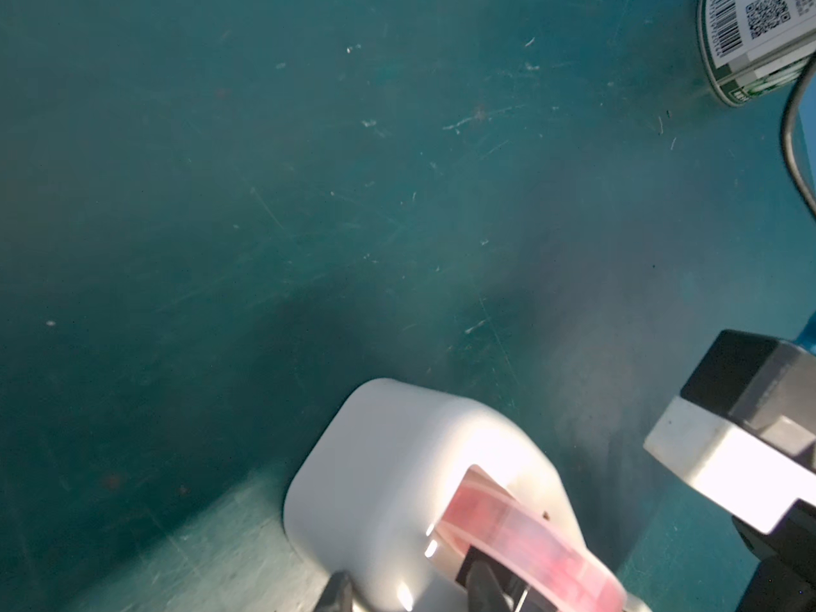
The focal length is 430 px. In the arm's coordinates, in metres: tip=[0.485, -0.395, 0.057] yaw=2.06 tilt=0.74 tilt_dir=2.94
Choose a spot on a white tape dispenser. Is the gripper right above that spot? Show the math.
White tape dispenser: at (401, 459)
Where the gripper would land: (413, 551)
Gap right in the picture ≈ -0.001 m
Gap up in the picture ≈ 0.017 m
Picture right, in the arm's axes = (cos(yaw), sin(yaw)) = (cos(2.06), sin(2.06)) = (-0.470, 0.883)
Picture up, in the arm's axes = (-sin(yaw), cos(yaw)) = (-0.883, -0.470)
Move = gap right · picture right + gap up · picture up = -0.001 · (-0.470, 0.883) + 0.017 · (-0.883, -0.470) = (-0.015, -0.009) m
New position = tip + move = (0.485, -0.395) + (-0.015, -0.009) = (0.470, -0.404) m
Length of the move = √((-0.015)² + (-0.009)²) = 0.017 m
Lined up (within 0.02 m)? 0.017 < 0.02, so yes
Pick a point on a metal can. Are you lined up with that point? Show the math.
Metal can: at (787, 8)
Where the gripper would land: (413, 551)
Gap right in the picture ≈ 0.219 m
Gap up in the picture ≈ 0.202 m
Picture right, in the arm's axes = (cos(yaw), sin(yaw)) = (cos(2.06), sin(2.06)) = (-0.470, 0.883)
Picture up, in the arm's axes = (-sin(yaw), cos(yaw)) = (-0.883, -0.470)
Move = gap right · picture right + gap up · picture up = 0.219 · (-0.470, 0.883) + 0.202 · (-0.883, -0.470) = (-0.281, 0.098) m
New position = tip + move = (0.485, -0.395) + (-0.281, 0.098) = (0.204, -0.297) m
Length of the move = √((-0.281)² + 0.098²) = 0.298 m
Lined up (within 0.02 m)? 0.298 ≥ 0.02, so no
